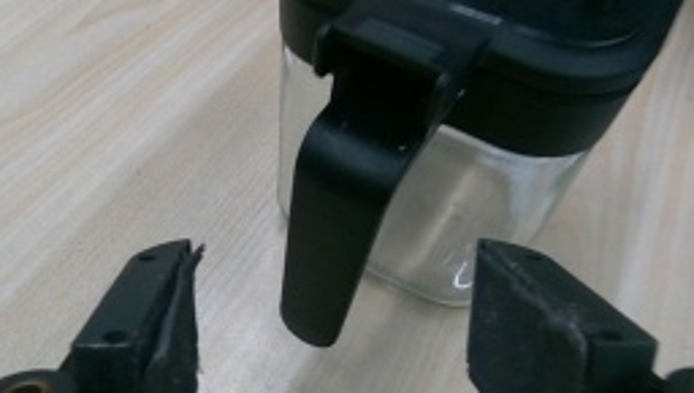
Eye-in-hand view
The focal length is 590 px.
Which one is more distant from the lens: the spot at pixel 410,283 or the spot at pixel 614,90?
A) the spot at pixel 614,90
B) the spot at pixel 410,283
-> B
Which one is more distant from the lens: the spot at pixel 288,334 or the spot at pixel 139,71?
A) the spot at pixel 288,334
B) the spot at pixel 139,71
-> B
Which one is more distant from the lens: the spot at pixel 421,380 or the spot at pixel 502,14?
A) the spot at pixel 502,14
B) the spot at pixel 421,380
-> B
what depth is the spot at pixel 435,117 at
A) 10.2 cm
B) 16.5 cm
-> A
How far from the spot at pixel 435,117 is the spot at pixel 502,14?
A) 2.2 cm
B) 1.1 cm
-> A
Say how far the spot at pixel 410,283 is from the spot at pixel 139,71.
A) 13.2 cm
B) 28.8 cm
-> A
